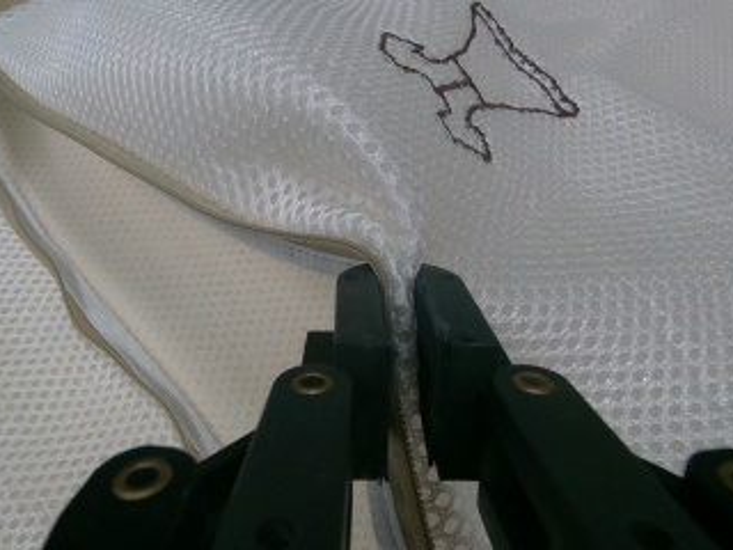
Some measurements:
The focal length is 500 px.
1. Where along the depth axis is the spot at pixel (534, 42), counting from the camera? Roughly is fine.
approx. 0.23 m
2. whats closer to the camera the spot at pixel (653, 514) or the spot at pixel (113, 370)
the spot at pixel (653, 514)
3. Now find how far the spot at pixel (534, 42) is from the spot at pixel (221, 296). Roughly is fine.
approx. 0.18 m
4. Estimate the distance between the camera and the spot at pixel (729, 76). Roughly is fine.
approx. 0.23 m
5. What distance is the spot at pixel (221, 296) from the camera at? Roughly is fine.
approx. 0.17 m
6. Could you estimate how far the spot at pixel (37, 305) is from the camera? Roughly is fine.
approx. 0.17 m
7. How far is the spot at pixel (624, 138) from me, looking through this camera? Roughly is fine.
approx. 0.21 m
